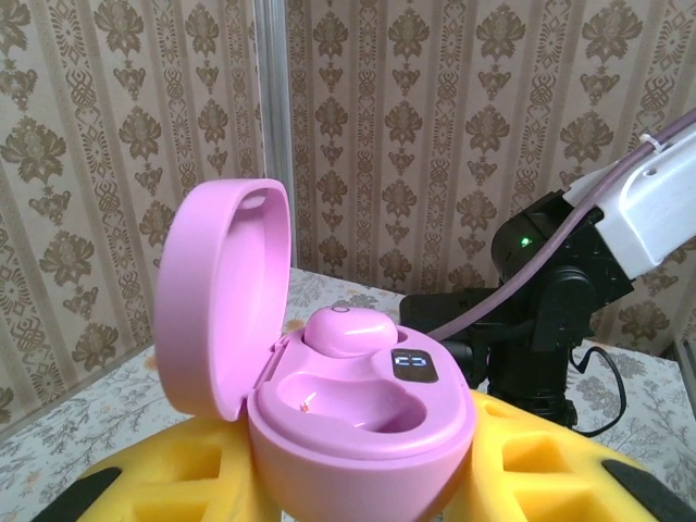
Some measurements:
The true length of the seated earbud at pixel [342, 332], not its pixel size, is 0.021m.
The camera depth at the pink charging case at pixel [359, 405] is 0.078m.
